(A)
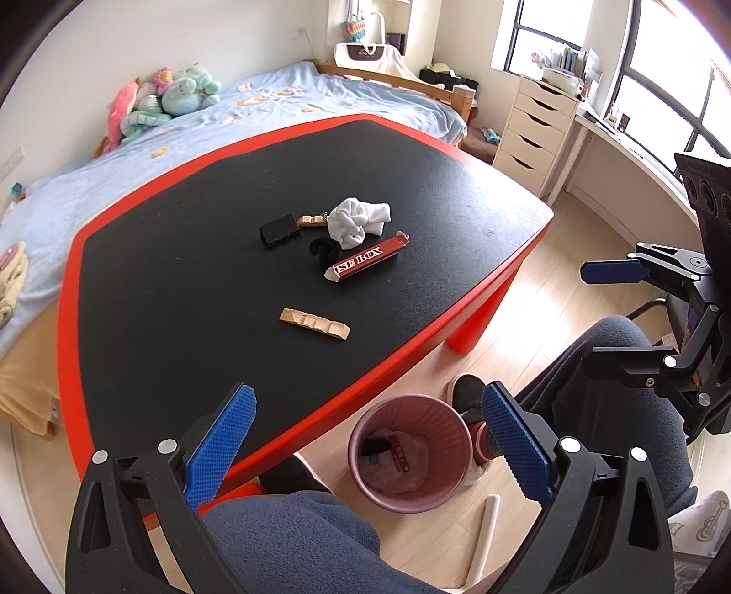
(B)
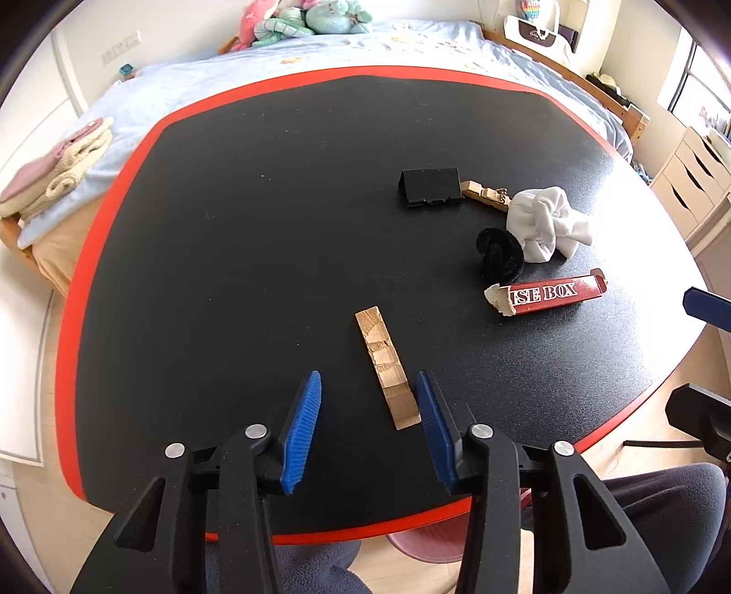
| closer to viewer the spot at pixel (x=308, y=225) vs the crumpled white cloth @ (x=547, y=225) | the crumpled white cloth @ (x=547, y=225) |
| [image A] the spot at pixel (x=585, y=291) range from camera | 95.3 cm |
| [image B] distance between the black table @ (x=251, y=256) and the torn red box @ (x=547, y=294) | 17.0 cm |
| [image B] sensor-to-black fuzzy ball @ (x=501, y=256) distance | 14.0 cm |
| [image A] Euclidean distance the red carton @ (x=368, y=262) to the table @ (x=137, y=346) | 23.8 cm |
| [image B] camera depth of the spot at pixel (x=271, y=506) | 9.9 cm |
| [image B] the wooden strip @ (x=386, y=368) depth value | 12.7 cm |
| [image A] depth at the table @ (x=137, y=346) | 19.8 cm |
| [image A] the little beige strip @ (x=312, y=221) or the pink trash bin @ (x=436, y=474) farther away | the pink trash bin |
